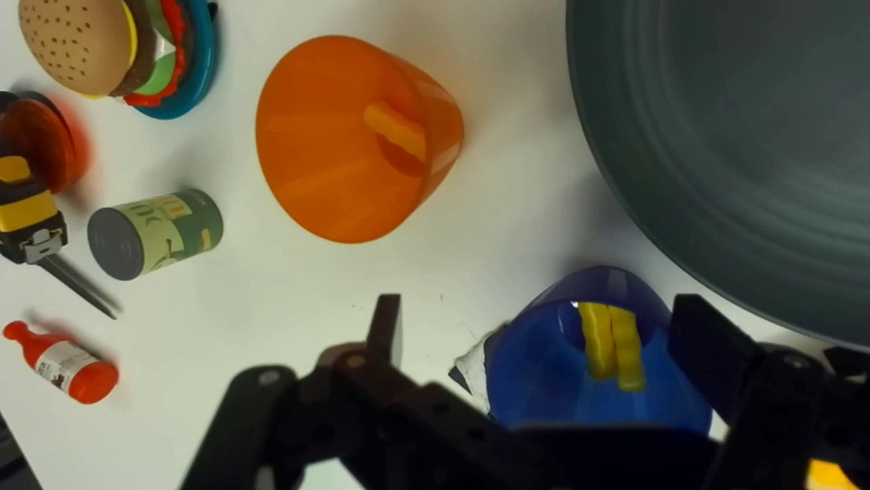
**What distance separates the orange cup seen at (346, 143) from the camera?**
251 mm.

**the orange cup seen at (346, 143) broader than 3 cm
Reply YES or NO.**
YES

